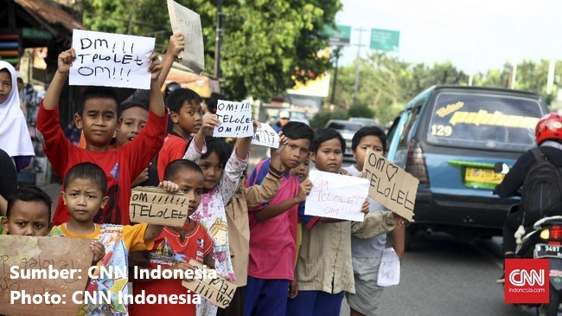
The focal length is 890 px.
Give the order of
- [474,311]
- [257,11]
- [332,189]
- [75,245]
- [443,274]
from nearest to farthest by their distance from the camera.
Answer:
1. [75,245]
2. [332,189]
3. [474,311]
4. [443,274]
5. [257,11]

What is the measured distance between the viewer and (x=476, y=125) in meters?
10.6

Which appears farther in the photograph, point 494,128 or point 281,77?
point 281,77

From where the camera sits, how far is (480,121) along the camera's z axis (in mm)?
10609

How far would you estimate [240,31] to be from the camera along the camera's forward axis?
31328mm

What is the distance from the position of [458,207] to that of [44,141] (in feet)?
22.2

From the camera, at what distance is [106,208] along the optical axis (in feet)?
13.9

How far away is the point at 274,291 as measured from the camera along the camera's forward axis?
17.4 feet

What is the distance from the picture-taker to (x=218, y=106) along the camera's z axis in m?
4.77

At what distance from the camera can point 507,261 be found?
625 centimetres

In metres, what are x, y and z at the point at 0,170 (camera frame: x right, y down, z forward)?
(-1.44, 0.07, 4.57)

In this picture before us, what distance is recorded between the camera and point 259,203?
518 centimetres

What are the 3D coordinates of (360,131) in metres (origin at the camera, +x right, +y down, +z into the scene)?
(0.54, -0.18, 6.04)

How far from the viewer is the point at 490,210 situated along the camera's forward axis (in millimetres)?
10172

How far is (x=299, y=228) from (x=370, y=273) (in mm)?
581

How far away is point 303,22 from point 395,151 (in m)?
19.4

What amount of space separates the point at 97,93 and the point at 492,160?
267 inches

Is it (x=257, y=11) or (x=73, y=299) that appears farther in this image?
(x=257, y=11)

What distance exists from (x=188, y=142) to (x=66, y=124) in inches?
491

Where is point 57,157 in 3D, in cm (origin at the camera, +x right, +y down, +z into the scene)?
(-108, 0, 429)

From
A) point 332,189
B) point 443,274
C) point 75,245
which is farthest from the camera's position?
point 443,274

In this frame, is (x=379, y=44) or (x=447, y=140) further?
(x=379, y=44)

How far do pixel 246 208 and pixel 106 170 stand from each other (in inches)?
45.0
